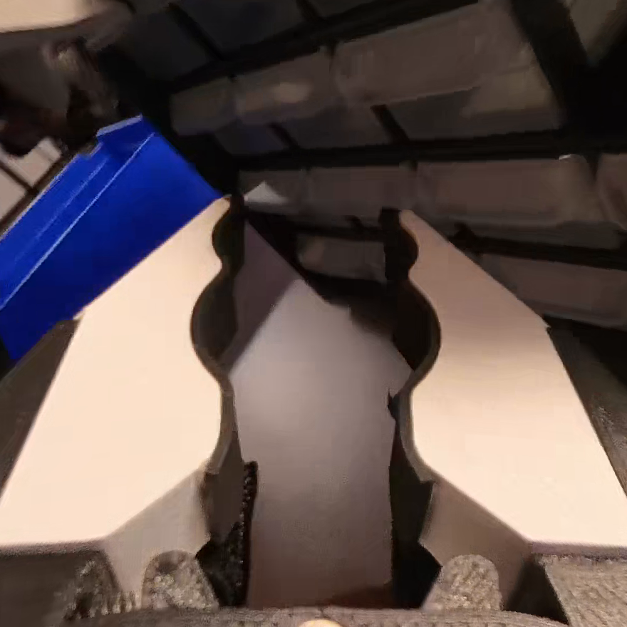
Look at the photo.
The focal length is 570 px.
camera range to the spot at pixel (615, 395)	8 centimeters
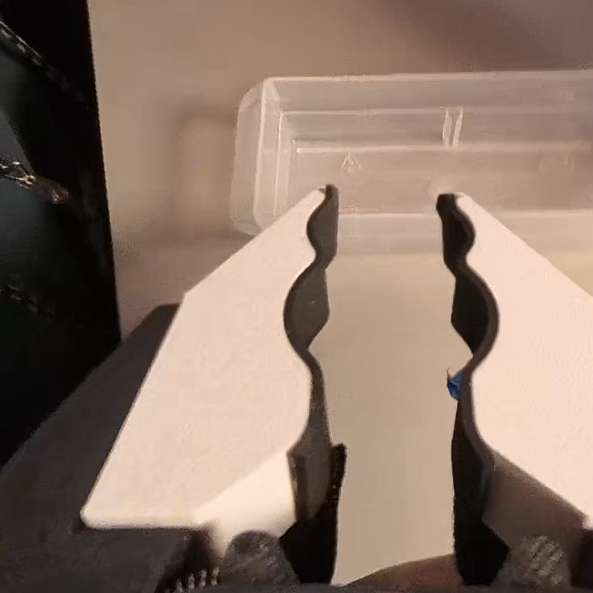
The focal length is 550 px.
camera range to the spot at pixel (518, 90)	19 centimeters
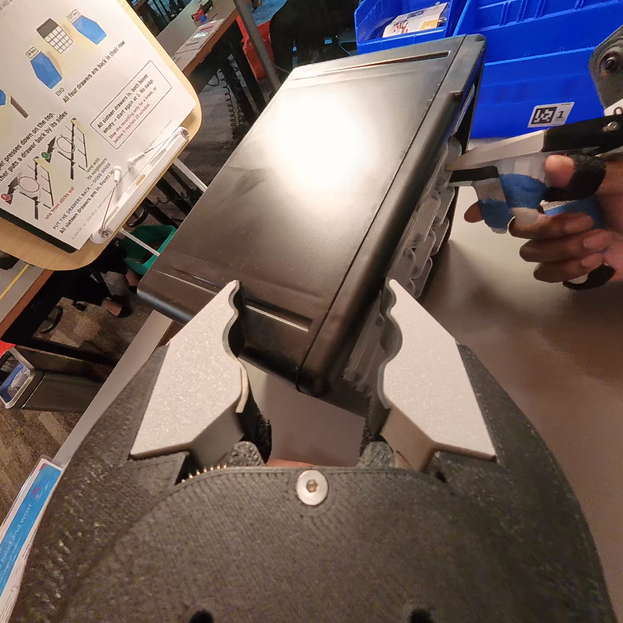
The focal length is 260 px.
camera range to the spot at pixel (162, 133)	38 centimeters
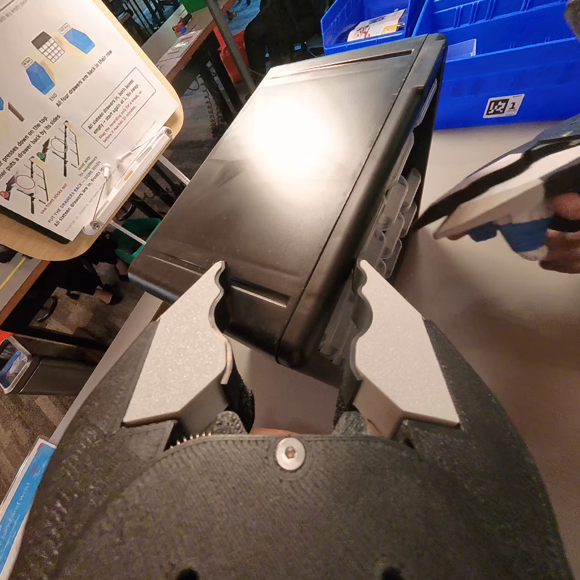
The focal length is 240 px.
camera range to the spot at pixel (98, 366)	45 centimeters
